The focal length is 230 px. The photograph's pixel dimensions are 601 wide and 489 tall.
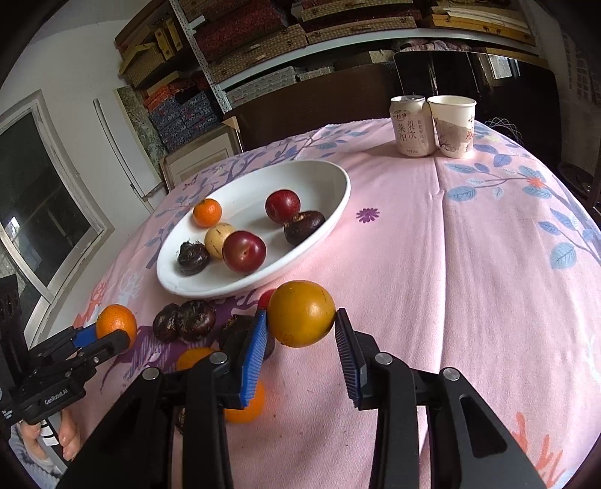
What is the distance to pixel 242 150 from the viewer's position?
3.692 ft

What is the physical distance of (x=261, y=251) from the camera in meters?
0.21

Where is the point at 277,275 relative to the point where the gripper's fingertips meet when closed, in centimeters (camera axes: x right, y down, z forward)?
(-2.1, -2.1, 5.6)

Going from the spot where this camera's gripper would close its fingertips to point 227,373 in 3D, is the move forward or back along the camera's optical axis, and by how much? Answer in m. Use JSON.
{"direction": "back", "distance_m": 0.055}

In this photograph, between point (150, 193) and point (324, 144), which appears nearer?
point (324, 144)

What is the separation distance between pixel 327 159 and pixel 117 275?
1.547ft

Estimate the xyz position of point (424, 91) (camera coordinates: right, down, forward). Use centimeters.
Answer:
(55.6, -75.2, 74.4)

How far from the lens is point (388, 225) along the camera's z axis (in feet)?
0.70

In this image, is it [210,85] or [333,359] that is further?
[210,85]

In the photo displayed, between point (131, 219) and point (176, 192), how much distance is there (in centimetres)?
88.6

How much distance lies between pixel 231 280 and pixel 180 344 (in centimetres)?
8.7

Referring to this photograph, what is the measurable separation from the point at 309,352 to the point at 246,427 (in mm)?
72

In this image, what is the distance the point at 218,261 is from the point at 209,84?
125.4 centimetres

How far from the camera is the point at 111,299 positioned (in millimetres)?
307

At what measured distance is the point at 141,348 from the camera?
208mm

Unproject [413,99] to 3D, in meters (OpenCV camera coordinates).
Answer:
(0.159, -0.223, 0.246)

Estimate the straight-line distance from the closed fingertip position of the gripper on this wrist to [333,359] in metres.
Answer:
0.04

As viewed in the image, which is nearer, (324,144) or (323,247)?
(323,247)

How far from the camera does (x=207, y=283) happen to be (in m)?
0.23

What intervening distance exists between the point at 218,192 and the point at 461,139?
0.38 m

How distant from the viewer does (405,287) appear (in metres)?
0.16

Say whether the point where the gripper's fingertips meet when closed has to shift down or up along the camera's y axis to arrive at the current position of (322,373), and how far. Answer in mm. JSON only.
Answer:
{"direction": "down", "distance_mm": 41}

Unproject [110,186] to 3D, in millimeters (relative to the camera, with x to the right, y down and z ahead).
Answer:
(-1166, -425, 999)

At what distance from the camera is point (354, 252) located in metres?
0.21

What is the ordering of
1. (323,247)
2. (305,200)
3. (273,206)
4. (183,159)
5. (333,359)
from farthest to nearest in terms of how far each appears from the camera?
1. (183,159)
2. (305,200)
3. (273,206)
4. (323,247)
5. (333,359)

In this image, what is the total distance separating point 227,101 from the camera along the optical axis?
1.04 meters

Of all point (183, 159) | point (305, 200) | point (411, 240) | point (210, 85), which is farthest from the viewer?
point (183, 159)
